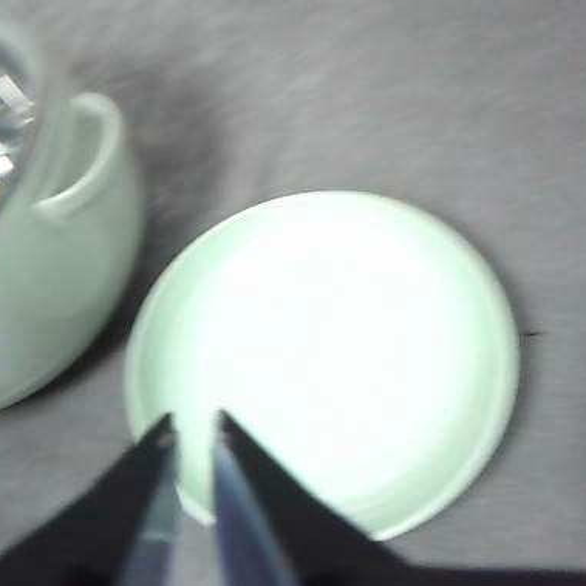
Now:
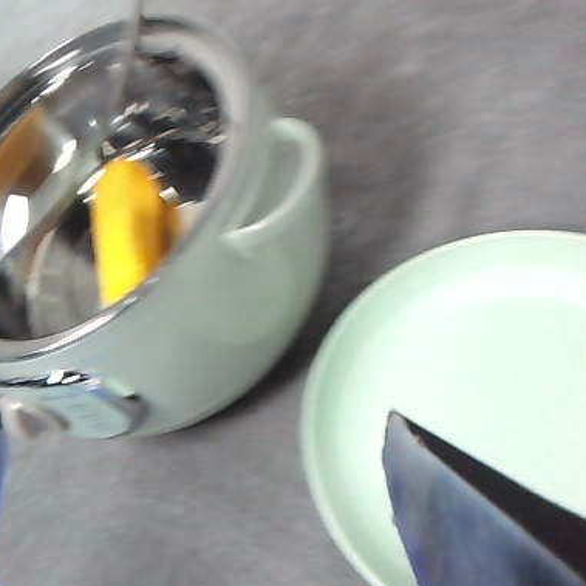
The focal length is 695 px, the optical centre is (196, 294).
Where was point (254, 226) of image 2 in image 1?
[64, 194]
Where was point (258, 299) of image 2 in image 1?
[76, 267]
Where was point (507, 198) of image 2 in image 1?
[296, 168]
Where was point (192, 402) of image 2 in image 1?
[19, 374]
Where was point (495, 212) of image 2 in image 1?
[287, 181]
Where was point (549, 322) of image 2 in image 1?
[333, 271]
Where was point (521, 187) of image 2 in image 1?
[307, 158]
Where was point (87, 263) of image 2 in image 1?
out of view
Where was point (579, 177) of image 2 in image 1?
[352, 146]
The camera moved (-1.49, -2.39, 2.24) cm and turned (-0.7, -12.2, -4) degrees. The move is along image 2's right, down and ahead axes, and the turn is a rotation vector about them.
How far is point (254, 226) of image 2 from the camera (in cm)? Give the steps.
Same point in image 1: (64, 194)
Lens distortion: small
With the camera's turn undone = (64, 194) rotated by (0.7, 12.2, 4) degrees = (221, 183)
Parallax in y = 183 - 226 = -43 px
Pixels from centre = 183 - 294 = -111 px
Depth = (focal length × move down - pixels from centre × move ahead) / parallax = (695 × (-2.39) - (-111) × 2.24) / (-43) = (-1661.05 - (-248.64)) / (-43) = -1412.41 / (-43) = 32.8 cm
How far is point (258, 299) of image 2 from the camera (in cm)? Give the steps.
Same point in image 1: (76, 267)
Lens distortion: small
With the camera's turn undone = (76, 267) rotated by (0.7, 12.2, 4) degrees = (227, 256)
Parallax in y = 256 - 299 = -43 px
Pixels from centre = 256 - 294 = -38 px
Depth = (focal length × move down - pixels from centre × move ahead) / parallax = (695 × (-2.39) - (-38) × 2.24) / (-43) = (-1661.05 - (-85.12)) / (-43) = -1575.93 / (-43) = 36.6 cm
